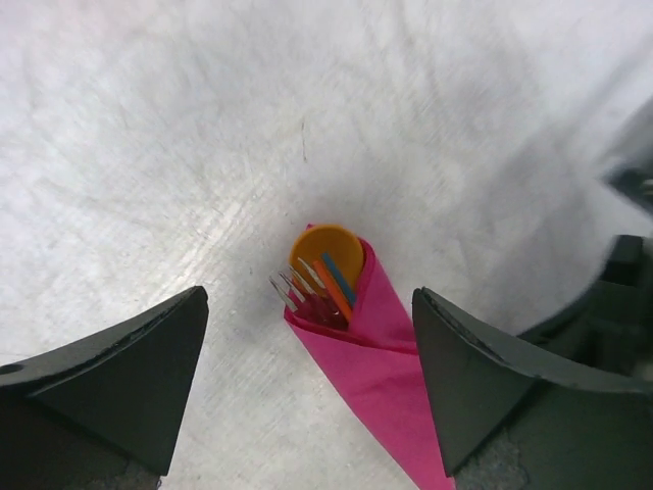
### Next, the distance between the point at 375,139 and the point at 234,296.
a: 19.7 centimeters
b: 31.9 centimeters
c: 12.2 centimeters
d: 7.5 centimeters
c

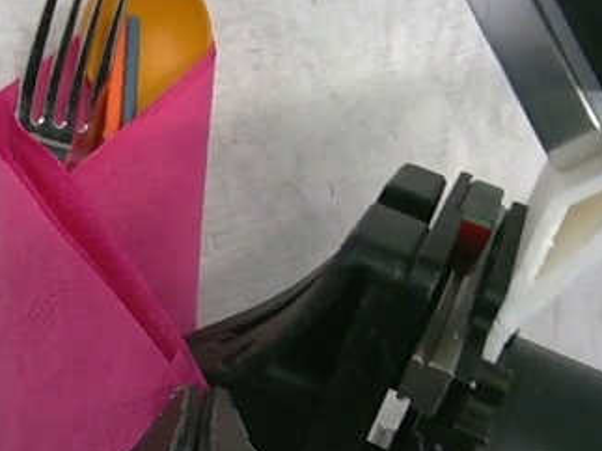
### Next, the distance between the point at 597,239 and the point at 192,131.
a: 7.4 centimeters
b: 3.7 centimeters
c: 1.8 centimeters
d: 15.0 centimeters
d

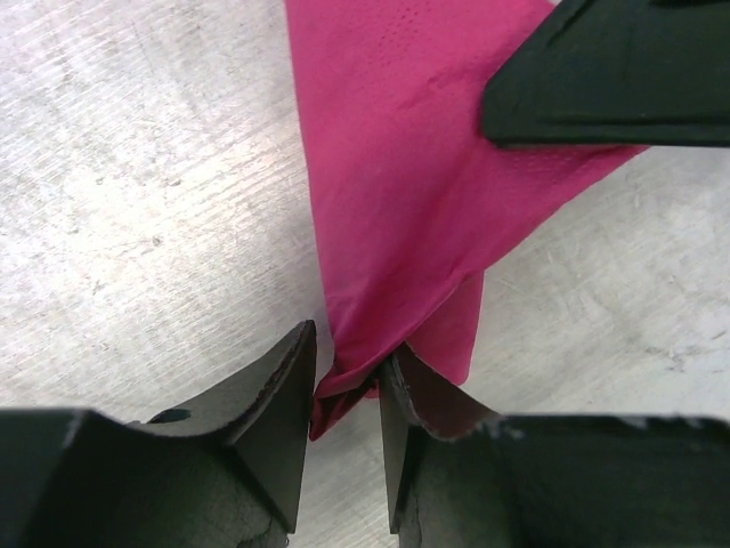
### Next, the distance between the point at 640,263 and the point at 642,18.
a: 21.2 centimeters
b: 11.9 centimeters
b

